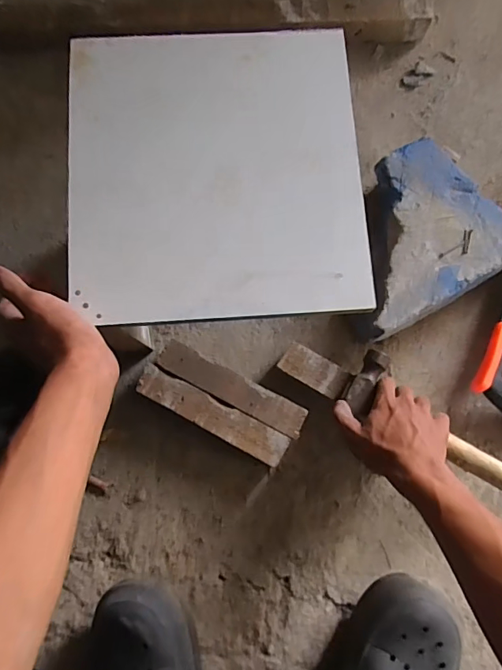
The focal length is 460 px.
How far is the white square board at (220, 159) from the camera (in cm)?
43.6
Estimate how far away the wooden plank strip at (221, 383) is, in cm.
58.5
